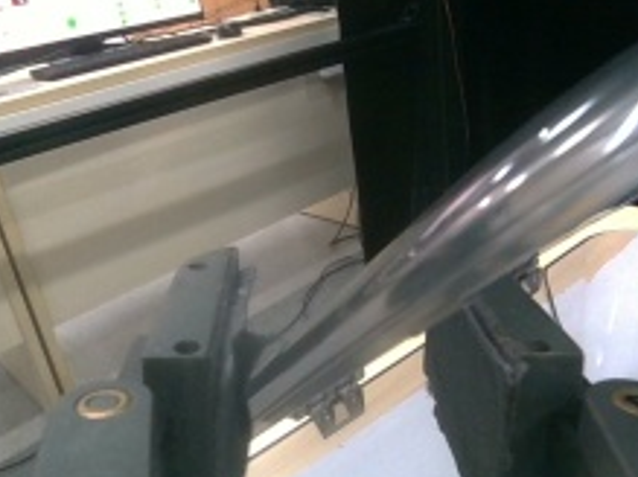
**Question:** How far is point 610,10 located from point 103,234, in m? Number only.
**Answer:** 1.10

**Question:** Tell me the distance from the camera to point 132,42. Report lengths in m. Number only.
**Answer:** 1.59

**Question:** What's the straight distance from point 71,315 over to point 272,56, in m? Number only.
**Answer:** 0.72

